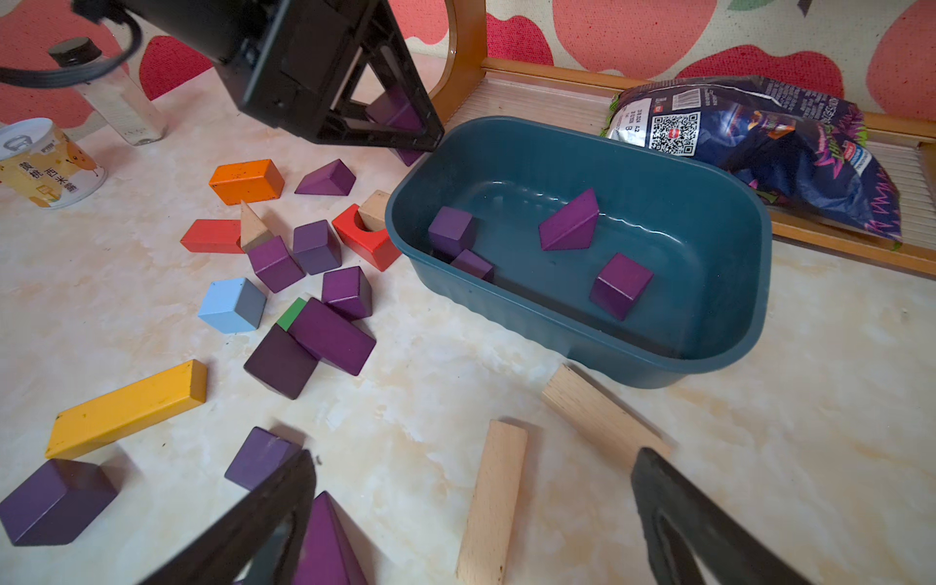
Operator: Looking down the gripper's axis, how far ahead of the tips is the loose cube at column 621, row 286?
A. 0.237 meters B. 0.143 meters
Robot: B. 0.143 meters
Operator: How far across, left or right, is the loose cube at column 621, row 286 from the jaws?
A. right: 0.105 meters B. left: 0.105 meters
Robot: A. right: 0.105 meters
